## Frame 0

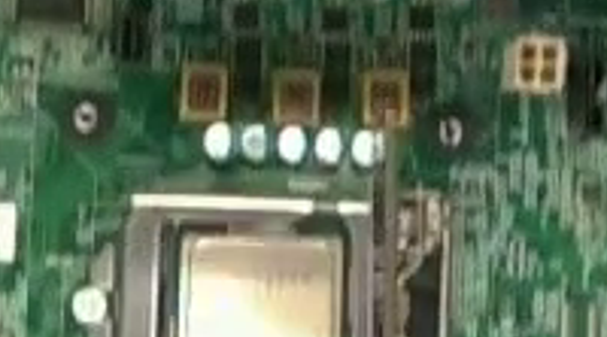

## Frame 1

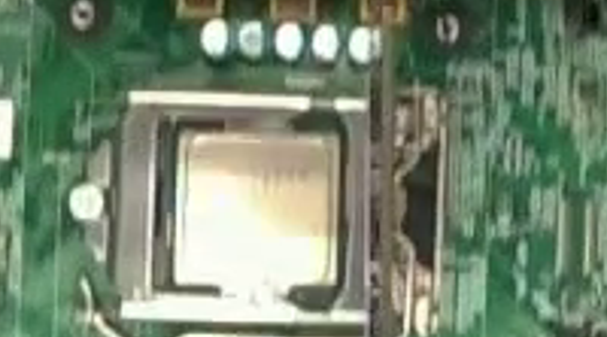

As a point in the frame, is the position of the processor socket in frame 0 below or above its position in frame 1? Below.
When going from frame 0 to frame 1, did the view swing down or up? Down.
